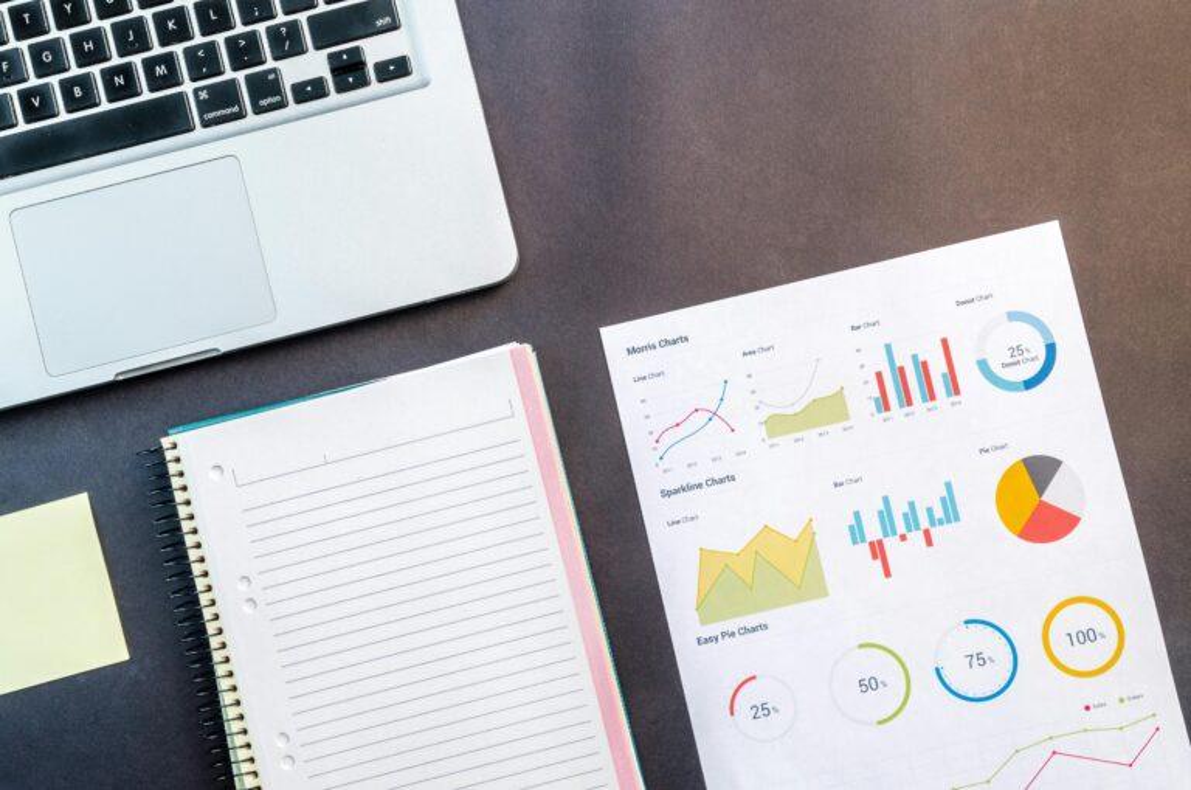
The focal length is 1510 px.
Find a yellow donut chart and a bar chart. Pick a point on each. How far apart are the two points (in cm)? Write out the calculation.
Yellow donut chart: pixel (1114, 624), depth ≈ 67.6 cm
Bar chart: pixel (904, 525), depth ≈ 67.7 cm
Offset across the image ≈ 10.3 cm
Depth offset = 67.7 − 67.6 = 0.1 cm
Distance = √(offset across the image² + depth offset²) = √(10.3² + 0.1²) = 10.3 cm
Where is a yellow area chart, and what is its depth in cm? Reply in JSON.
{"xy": [760, 575], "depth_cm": 67.8}
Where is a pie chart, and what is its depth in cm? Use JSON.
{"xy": [1039, 498], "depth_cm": 67.6}
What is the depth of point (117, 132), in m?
0.655
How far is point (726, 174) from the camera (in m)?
0.680
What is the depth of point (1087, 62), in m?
0.678
